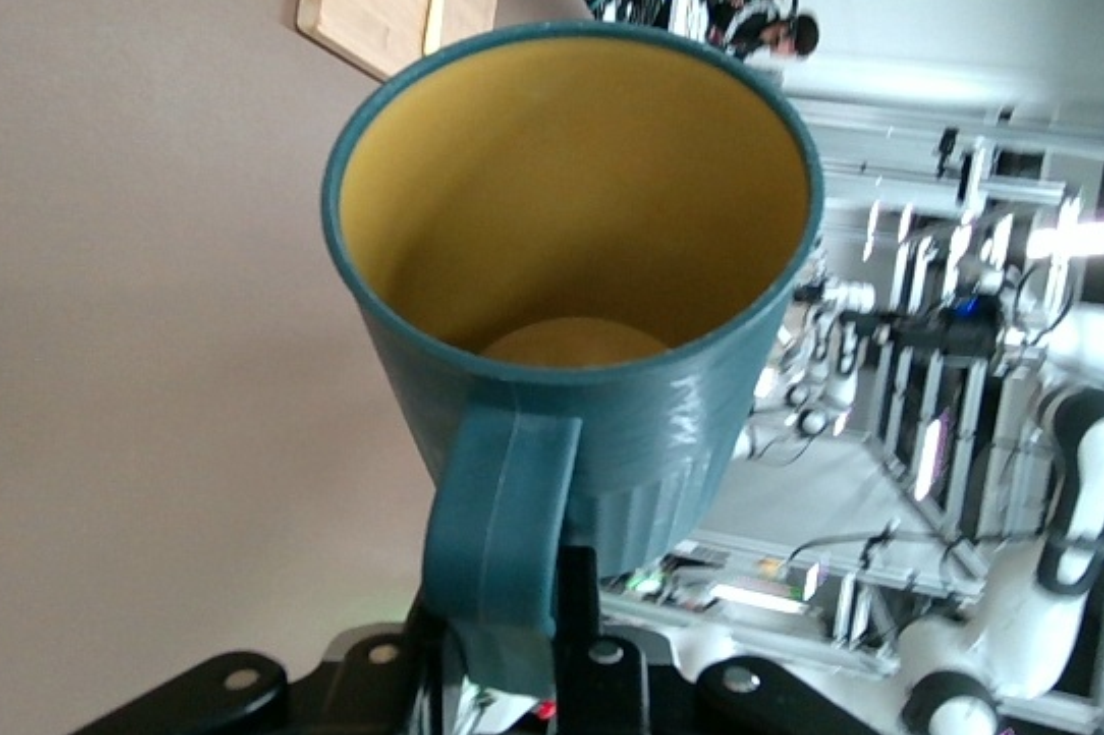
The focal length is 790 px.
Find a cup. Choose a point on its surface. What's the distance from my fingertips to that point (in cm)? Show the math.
Where the fingertips would meet: pixel (512, 590), depth ≈ 16.4 cm
Cup: pixel (577, 261), depth ≈ 19.1 cm
Ahead = object depth − fingertip depth = 19.1 − 16.4 = 2.7 cm
Right of the fingertips ≈ 1.4 cm
Down from the fingertips ≈ -7.0 cm
Distance = √(ahead² + right² + down²) = √(2.7² + 1.4² + (-7.0)²) = 7.6 cm
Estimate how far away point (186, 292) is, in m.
0.466
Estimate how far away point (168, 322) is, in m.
0.454
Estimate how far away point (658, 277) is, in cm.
18.8
